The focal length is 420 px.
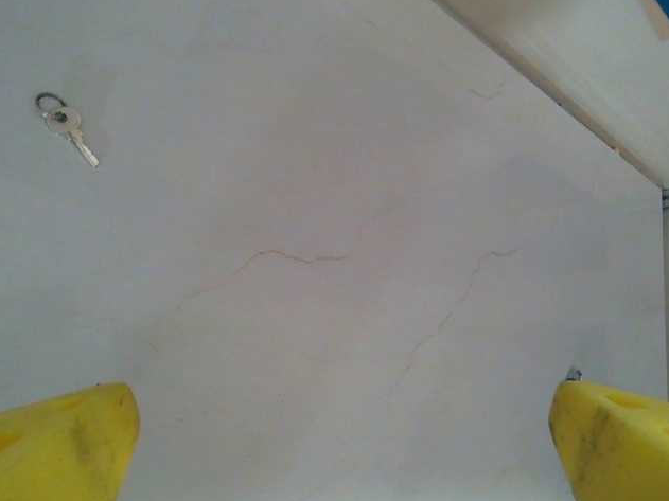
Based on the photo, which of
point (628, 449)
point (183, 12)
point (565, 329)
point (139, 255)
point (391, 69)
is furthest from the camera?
point (565, 329)

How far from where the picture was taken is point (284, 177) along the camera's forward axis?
0.968ft

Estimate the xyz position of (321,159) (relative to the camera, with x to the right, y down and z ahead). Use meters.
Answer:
(-0.010, -0.069, 0.315)

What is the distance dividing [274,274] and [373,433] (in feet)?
0.48

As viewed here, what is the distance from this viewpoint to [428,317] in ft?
1.18

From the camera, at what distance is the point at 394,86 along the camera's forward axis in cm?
36.7

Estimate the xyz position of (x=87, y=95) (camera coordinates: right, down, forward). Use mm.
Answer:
(-137, -86, 230)

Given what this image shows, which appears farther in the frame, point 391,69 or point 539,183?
point 539,183

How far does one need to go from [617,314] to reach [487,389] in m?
0.30

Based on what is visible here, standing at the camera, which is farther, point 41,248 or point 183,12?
point 183,12

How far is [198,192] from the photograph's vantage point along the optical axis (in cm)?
26.0

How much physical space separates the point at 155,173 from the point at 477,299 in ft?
0.99

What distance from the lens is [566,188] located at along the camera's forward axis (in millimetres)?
523

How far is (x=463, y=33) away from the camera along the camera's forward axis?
432mm

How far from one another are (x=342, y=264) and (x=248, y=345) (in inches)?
3.67

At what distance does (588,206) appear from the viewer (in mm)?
551

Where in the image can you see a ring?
[38, 105]

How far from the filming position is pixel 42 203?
0.699 feet
